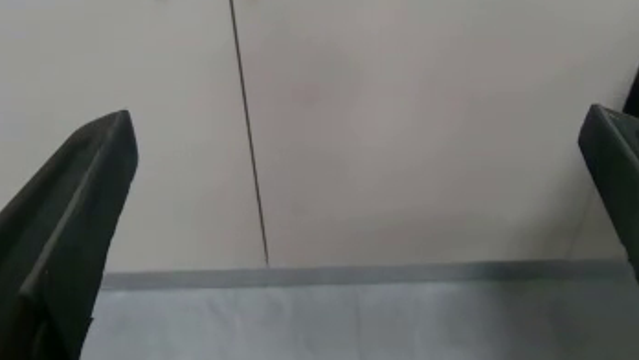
Input: which one closer to camera, point (493, 237) or point (430, 122)?
(a) point (430, 122) (b) point (493, 237)
Output: (a) point (430, 122)
Input: which one closer to camera, point (212, 59) or point (384, 164)?
(a) point (212, 59) (b) point (384, 164)
Output: (a) point (212, 59)
Input: which one closer to camera, point (235, 254) or point (502, 30)?
(a) point (502, 30) (b) point (235, 254)
Output: (a) point (502, 30)
